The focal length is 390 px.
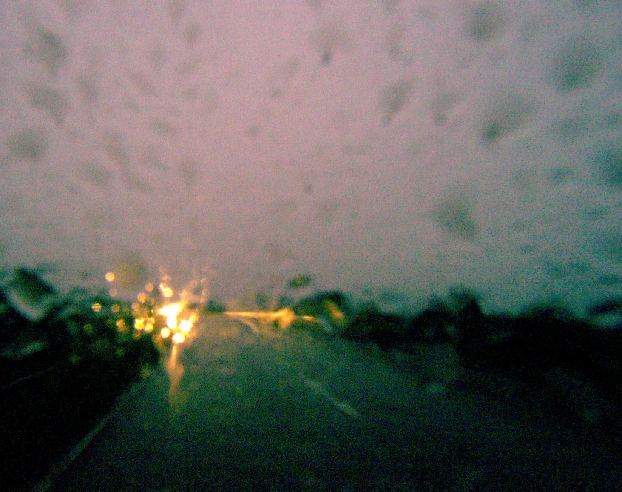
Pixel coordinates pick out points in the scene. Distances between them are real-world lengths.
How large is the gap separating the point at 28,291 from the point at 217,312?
93.3 ft

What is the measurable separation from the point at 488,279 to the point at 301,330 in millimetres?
19594

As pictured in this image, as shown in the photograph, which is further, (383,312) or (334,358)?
(383,312)

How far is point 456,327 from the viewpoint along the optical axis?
7402 centimetres

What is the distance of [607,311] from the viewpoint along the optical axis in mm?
89100

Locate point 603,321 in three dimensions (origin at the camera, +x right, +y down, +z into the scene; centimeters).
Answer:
(5536, 1541, 8736)

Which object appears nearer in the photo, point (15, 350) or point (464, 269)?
point (464, 269)

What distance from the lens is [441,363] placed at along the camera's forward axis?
10.7m

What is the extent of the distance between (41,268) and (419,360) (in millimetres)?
52732

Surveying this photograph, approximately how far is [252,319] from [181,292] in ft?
116

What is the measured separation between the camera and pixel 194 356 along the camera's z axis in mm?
11622

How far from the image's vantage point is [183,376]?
832cm

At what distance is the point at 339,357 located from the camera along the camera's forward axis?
11.1 meters

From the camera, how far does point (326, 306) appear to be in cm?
6894

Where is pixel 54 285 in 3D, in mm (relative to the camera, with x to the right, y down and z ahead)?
(-34225, 4804, 46153)

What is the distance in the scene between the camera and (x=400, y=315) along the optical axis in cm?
8222

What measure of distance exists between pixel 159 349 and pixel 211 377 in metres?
6.86

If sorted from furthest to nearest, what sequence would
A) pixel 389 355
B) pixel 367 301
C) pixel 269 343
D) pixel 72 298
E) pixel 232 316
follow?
1. pixel 367 301
2. pixel 72 298
3. pixel 232 316
4. pixel 269 343
5. pixel 389 355

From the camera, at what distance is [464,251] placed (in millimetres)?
2718

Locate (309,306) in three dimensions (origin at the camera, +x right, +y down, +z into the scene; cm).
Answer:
(-54, 1157, 7468)

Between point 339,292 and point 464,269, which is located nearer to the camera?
point 464,269

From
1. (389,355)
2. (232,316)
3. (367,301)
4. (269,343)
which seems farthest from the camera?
(367,301)

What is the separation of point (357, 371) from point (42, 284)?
51717 mm
